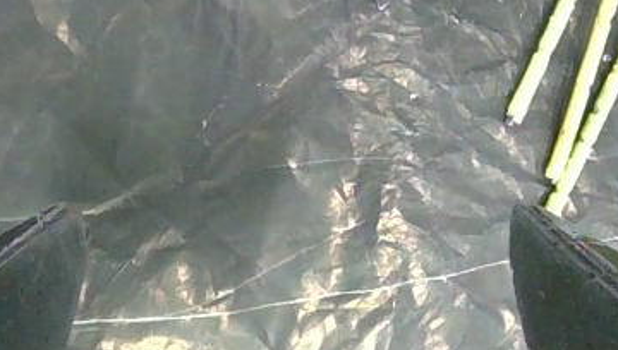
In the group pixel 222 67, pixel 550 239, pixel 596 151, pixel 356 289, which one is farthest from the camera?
pixel 596 151

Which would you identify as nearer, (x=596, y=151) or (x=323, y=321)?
(x=323, y=321)

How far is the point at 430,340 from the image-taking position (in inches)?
8.82

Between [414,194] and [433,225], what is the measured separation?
0.037ft

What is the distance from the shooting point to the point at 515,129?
0.746 ft

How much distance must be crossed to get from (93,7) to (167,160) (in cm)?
4.2

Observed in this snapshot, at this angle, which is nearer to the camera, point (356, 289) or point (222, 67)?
point (222, 67)

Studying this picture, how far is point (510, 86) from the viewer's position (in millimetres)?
225

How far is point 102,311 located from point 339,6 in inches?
4.02

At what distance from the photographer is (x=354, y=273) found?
21.3 centimetres

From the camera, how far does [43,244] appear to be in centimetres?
12.6

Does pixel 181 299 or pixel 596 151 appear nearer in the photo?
pixel 181 299

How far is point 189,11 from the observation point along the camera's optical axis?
189mm

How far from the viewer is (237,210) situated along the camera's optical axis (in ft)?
0.652

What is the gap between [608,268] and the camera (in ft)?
0.354

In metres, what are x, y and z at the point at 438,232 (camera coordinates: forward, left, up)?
(0.221, -0.038, -0.017)

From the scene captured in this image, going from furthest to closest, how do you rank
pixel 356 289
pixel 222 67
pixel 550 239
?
1. pixel 356 289
2. pixel 222 67
3. pixel 550 239

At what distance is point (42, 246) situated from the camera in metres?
0.125

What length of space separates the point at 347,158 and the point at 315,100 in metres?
0.019

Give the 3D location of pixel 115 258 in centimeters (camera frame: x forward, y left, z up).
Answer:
(18.9, 4.9, -2.1)

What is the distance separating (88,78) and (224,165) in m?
0.041

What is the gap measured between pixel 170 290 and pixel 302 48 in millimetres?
73

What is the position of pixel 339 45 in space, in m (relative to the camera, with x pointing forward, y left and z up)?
(0.204, -0.008, 0.036)
